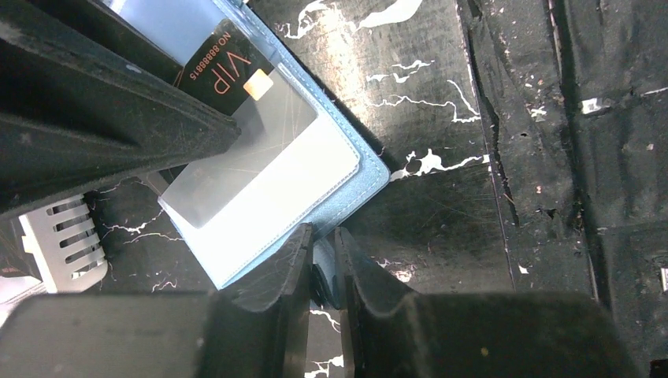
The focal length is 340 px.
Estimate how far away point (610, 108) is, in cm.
12.6
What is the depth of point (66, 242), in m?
0.191
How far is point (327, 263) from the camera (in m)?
0.151
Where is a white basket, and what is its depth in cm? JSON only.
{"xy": [61, 240], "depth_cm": 18.7}
